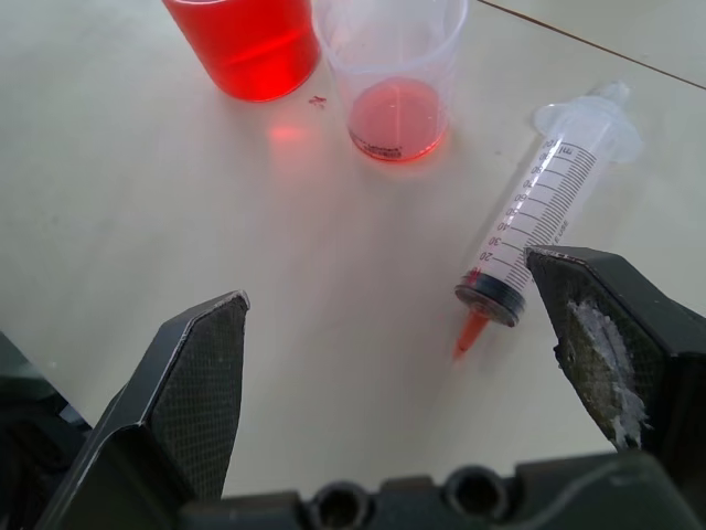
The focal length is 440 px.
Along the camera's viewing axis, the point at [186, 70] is 31.1 centimetres out.
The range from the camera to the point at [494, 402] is 21.4 centimetres.
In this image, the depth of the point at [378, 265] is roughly 24.4 centimetres.
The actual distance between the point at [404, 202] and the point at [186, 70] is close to 18.9 centimetres.
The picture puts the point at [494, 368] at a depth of 21.9 centimetres.
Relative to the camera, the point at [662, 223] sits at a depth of 23.2 centimetres.
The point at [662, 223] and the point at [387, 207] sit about 14.7 centimetres from each other.
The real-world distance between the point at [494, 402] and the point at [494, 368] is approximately 1.7 centimetres.
